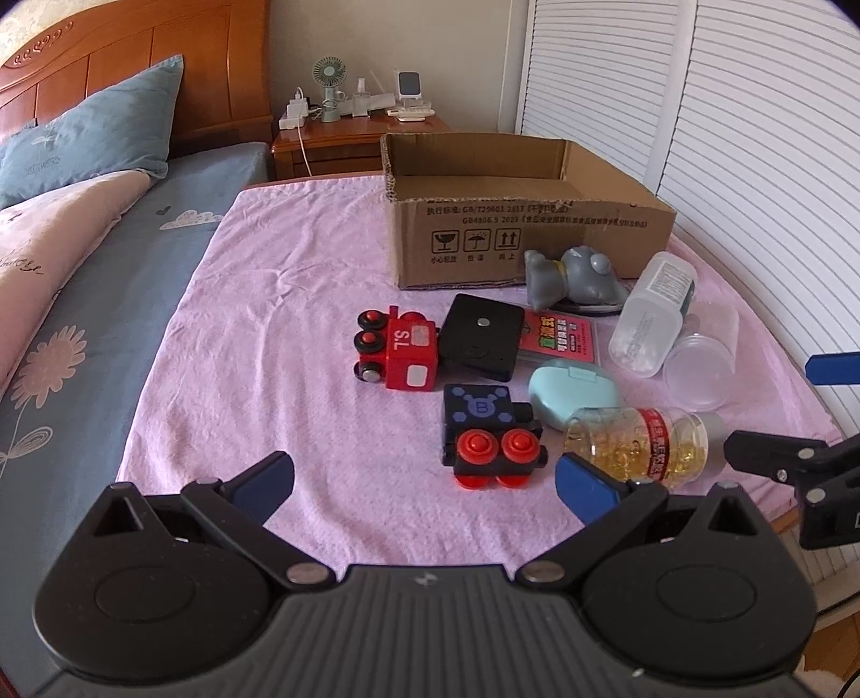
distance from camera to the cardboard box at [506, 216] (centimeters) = 27.4
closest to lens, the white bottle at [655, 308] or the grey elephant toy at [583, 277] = white bottle
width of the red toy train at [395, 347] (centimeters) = 4.9
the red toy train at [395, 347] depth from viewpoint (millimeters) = 229
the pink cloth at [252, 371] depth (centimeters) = 25.1
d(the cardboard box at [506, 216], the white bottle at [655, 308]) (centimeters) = 12.4
